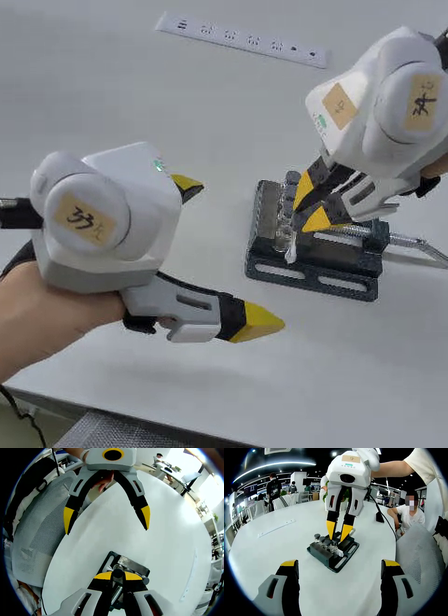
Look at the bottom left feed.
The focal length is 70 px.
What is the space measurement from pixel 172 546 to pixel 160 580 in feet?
0.465

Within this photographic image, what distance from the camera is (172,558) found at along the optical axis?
0.219 metres

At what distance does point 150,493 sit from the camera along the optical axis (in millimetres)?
316

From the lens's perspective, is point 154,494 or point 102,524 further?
point 154,494

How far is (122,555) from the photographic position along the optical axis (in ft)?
0.698

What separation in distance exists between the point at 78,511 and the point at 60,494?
17.2 cm

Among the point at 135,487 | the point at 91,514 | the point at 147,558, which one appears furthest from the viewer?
the point at 91,514

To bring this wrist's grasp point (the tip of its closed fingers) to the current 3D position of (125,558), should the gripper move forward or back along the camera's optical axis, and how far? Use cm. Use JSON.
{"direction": "forward", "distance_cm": 4.4}

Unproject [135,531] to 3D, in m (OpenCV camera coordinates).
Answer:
(0.067, -0.018, 0.238)

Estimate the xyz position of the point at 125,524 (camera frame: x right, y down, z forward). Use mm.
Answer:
(34, -43, 243)

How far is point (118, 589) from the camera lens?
0.481 feet

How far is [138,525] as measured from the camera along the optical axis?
246 millimetres

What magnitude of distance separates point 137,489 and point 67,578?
0.299 metres

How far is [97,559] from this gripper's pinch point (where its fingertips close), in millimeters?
94

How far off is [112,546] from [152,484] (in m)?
0.475

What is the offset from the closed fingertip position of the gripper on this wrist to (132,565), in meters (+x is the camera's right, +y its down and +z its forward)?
(0.035, 0.004, 0.039)

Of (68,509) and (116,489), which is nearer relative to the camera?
(68,509)

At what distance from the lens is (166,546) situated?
0.762 feet

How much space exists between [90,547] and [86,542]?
2.2cm

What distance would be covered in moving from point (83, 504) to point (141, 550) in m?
0.264

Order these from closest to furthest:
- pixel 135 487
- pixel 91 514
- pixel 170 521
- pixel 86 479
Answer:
pixel 86 479
pixel 135 487
pixel 91 514
pixel 170 521

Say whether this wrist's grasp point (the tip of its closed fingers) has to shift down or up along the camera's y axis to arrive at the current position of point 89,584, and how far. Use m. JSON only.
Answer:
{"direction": "down", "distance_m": 0.077}

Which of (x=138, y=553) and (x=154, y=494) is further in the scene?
(x=154, y=494)

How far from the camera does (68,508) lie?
0.104 m

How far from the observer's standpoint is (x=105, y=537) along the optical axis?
0.224 metres

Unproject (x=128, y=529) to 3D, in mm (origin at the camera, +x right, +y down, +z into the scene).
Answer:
(42, -24, 238)
